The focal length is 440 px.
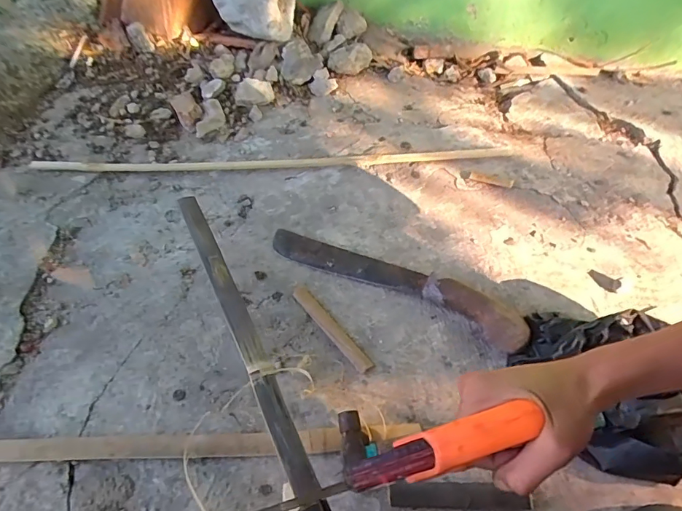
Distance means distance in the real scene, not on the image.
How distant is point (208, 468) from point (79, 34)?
1150mm

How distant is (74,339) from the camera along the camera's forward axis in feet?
2.064

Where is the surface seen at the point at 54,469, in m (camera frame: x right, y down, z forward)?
(-0.327, 0.244, 0.505)

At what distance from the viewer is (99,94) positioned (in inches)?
40.62

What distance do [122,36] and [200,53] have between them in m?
0.210

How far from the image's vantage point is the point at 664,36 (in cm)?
90.9

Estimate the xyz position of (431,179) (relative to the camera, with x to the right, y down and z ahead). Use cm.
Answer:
(16.5, -13.9, 80.5)

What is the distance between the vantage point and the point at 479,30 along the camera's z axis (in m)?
1.047

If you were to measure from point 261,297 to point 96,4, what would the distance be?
1064 millimetres

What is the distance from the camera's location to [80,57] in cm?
109.0

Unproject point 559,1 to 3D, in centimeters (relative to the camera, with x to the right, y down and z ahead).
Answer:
(46.4, -54.0, 94.2)

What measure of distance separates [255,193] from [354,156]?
202mm

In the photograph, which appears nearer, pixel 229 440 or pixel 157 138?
pixel 229 440

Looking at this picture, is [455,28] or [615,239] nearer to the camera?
[615,239]

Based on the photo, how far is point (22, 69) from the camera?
1027 mm

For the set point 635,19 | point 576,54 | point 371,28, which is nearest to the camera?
point 635,19

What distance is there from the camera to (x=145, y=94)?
1027 mm

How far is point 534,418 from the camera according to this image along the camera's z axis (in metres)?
0.306

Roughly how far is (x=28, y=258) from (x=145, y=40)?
2.138ft

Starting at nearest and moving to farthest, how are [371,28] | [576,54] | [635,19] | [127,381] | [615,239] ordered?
[127,381] < [615,239] < [635,19] < [576,54] < [371,28]

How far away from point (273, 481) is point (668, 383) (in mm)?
387

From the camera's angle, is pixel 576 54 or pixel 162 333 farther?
pixel 576 54

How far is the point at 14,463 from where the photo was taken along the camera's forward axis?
513mm
